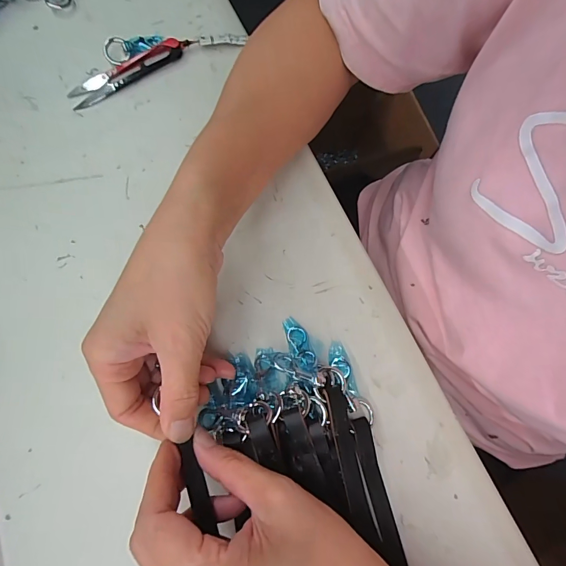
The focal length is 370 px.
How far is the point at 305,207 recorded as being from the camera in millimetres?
299

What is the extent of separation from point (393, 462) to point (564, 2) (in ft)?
0.872

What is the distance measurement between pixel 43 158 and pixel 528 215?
1.173 feet

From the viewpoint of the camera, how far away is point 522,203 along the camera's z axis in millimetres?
213

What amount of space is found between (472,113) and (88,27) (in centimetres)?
34.2

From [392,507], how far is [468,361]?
0.116 meters

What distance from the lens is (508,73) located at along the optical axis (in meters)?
0.204

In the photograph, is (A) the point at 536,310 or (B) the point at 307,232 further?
(B) the point at 307,232

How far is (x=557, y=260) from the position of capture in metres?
0.207

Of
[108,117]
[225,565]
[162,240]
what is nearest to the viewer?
[225,565]

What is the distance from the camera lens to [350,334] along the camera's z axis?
27.1 cm

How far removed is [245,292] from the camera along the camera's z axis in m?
0.277

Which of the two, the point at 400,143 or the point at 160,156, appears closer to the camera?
the point at 160,156

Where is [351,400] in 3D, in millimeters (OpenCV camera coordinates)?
(46, 79, 250)

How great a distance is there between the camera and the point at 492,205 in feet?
0.738

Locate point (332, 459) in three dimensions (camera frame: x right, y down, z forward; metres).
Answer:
(0.031, 0.111, 0.235)

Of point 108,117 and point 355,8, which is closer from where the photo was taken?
point 355,8

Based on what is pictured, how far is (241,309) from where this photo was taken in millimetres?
275

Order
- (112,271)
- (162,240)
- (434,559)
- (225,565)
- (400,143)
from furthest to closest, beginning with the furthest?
1. (400,143)
2. (112,271)
3. (434,559)
4. (162,240)
5. (225,565)

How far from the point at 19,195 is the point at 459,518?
15.69 inches

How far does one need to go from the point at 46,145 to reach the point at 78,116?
1.43 inches

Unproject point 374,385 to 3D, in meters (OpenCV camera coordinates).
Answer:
(0.064, 0.072, 0.262)

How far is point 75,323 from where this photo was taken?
271mm
